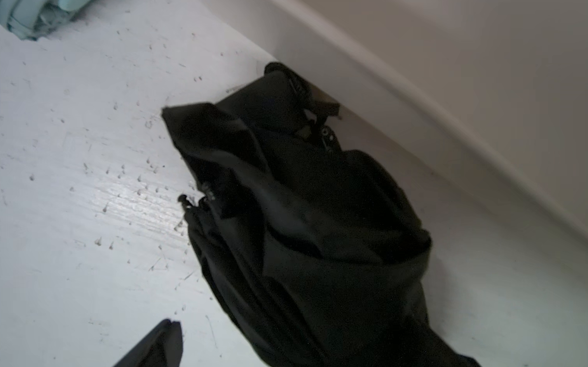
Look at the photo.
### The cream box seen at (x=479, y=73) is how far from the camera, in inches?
I'd estimate 5.0 inches.

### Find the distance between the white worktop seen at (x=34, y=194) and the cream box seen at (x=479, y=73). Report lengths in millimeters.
It comes to 225 millimeters.

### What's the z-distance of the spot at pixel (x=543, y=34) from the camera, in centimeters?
Approximately 12.5 centimeters.

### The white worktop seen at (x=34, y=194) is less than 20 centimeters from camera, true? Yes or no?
Yes

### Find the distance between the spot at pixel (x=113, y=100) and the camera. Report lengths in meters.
I'd estimate 0.121 meters.

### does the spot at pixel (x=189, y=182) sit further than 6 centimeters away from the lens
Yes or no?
Yes

